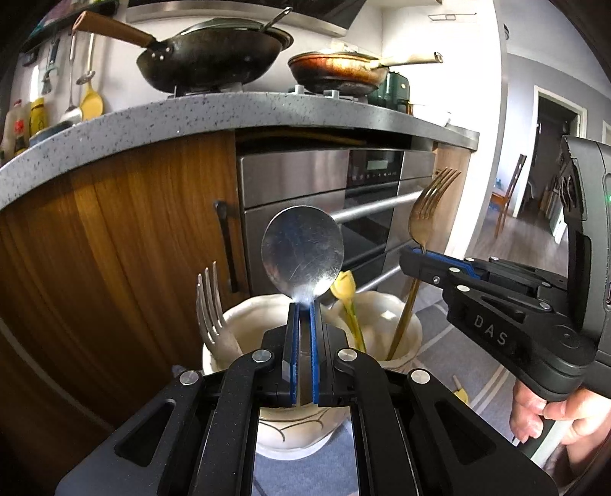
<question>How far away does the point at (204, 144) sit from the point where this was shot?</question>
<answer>9.6 inches</answer>
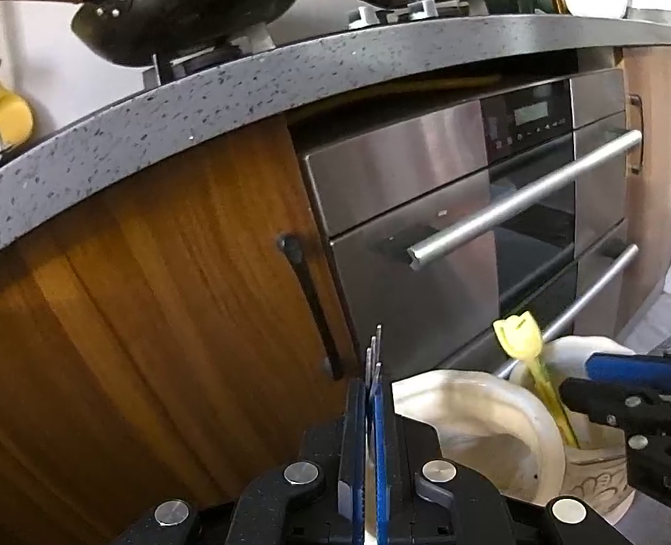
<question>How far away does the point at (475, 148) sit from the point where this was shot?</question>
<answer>15.9 inches</answer>
